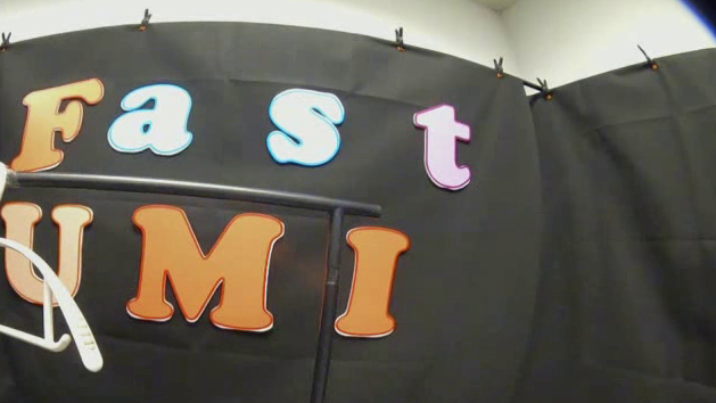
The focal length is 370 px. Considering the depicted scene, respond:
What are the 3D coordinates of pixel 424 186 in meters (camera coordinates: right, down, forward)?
(0.195, -0.055, 1.058)

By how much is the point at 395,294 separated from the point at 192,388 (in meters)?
0.62

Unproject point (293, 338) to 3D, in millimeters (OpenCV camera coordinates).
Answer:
(-155, 398, 859)

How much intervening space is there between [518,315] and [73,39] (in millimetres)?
1877

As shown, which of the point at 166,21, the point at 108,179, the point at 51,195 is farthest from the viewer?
the point at 166,21

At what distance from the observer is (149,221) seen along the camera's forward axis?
769mm

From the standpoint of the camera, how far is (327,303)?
0.45m

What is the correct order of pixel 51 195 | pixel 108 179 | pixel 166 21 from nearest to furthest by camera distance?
pixel 108 179, pixel 51 195, pixel 166 21

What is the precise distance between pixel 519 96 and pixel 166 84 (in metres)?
1.25

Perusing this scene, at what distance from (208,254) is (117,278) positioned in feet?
0.81

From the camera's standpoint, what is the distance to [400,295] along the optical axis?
96.2cm

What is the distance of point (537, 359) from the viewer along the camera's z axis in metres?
1.00

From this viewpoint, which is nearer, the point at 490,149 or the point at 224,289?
the point at 224,289

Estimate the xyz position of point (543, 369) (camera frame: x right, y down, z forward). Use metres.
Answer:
(0.663, 0.551, 0.971)

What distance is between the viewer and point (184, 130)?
91.9 centimetres

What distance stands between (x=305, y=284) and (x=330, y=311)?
18.21 inches

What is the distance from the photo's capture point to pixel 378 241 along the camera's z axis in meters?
0.98

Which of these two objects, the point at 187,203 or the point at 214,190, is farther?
the point at 187,203

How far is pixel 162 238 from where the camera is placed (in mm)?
773

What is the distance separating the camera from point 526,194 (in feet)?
3.91

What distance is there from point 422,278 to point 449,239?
154mm

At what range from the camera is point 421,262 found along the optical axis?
1.00 metres

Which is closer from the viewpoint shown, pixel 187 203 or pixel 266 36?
pixel 187 203
